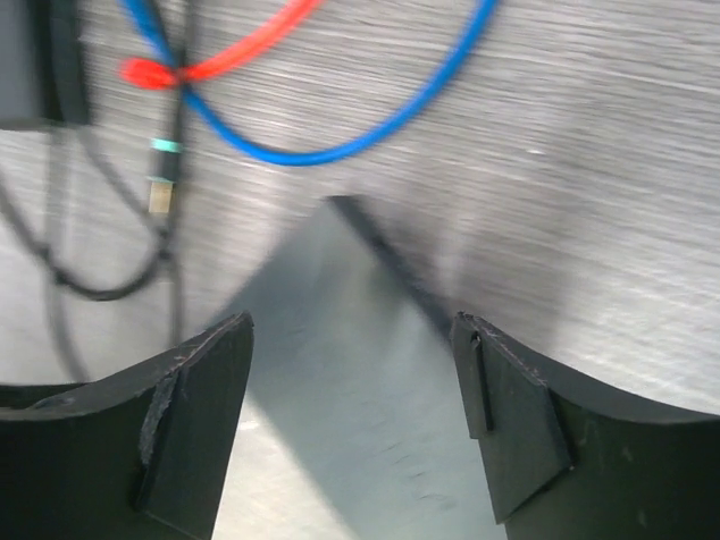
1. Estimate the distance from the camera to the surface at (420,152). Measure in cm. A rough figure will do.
19
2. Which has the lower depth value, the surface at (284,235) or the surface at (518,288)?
surface at (518,288)
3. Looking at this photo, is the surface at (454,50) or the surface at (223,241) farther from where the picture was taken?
surface at (223,241)
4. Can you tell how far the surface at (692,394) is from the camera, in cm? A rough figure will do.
16
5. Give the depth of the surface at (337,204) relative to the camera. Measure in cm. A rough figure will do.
19
